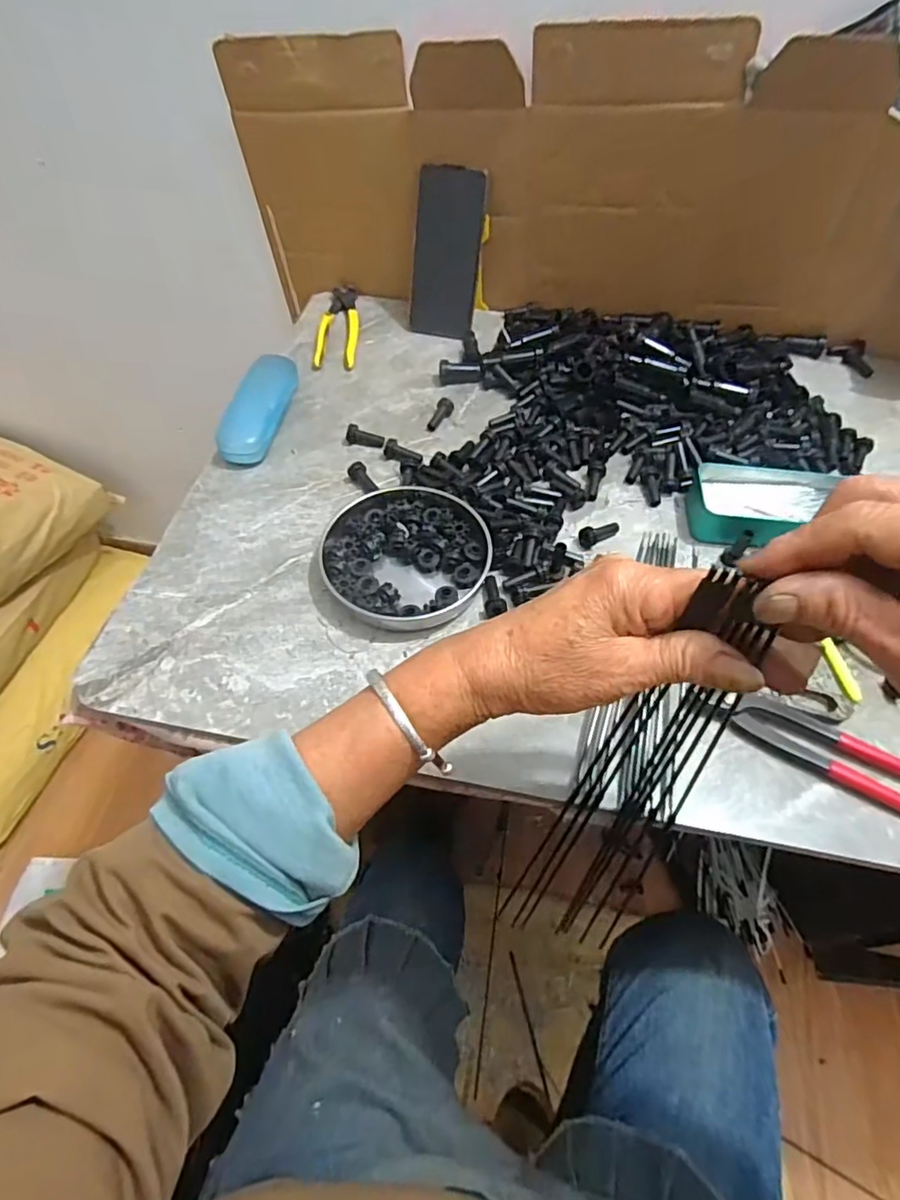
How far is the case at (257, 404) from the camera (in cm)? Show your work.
Opposite edges: (283, 356), (230, 466)
Physical span parallel to the image plane ≈ 12.4 cm
Apparent span = √((283 - 230)² + (466 - 356)²) = 122 px
Focal length ≈ 600 px
Depth = focal length × physical span / apparent span = 600 × 12.4 / 122 = 61.0 cm
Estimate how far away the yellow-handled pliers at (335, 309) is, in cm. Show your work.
Opposite edges: (333, 290), (321, 367)
Physical span parallel to the image plane ≈ 9.4 cm
Apparent span = √((333 - 321)² + (367 - 290)²) = 78 px
Depth = focal length × physical span / apparent span = 600 × 9.4 / 78 = 72.3 cm
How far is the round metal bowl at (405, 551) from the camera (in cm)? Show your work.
Opposite edges: (317, 559), (492, 559)
Physical span parallel to the image plane ≈ 14.7 cm
Apparent span = 492 - 317 = 175 px
Depth = focal length × physical span / apparent span = 600 × 14.7 / 175 = 50.4 cm
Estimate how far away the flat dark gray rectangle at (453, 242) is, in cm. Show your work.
Opposite edges: (454, 166), (442, 337)
Physical span parallel to the image plane ≈ 19.4 cm
Apparent span = √((454 - 442)² + (337 - 166)²) = 171 px
Depth = focal length × physical span / apparent span = 600 × 19.4 / 171 = 68.1 cm
